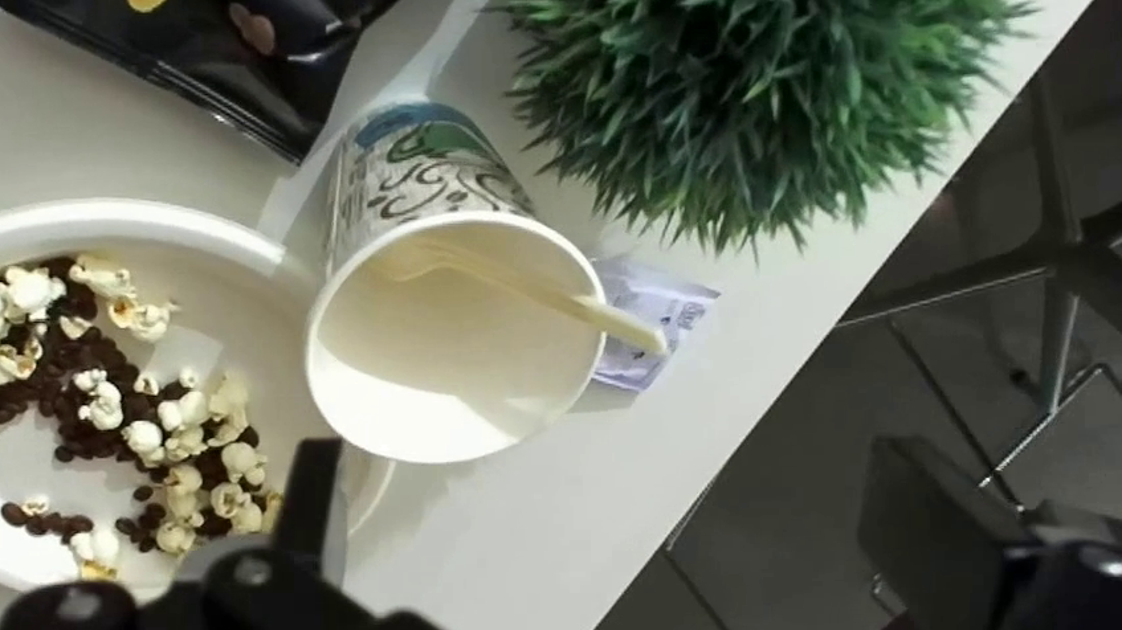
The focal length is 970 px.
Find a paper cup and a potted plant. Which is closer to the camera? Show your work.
Paper cup: pixel (421, 403), depth ≈ 31.0 cm
Potted plant: pixel (766, 46), depth ≈ 22.7 cm
Comparison: 22.7 < 31.0
Closer to the camera: potted plant
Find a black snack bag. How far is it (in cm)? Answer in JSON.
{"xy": [168, 19], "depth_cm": 29.9}
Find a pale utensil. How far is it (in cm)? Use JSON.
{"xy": [620, 323], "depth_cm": 26.4}
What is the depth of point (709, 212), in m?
0.265
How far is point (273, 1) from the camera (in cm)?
29.2
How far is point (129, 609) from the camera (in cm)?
10.7
